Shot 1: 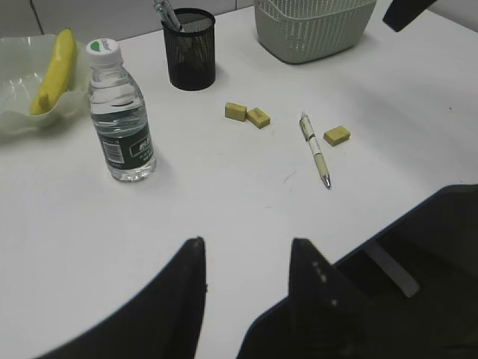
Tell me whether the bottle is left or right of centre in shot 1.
left
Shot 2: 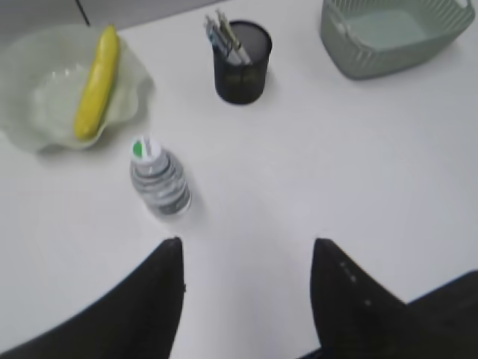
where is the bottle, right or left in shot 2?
left
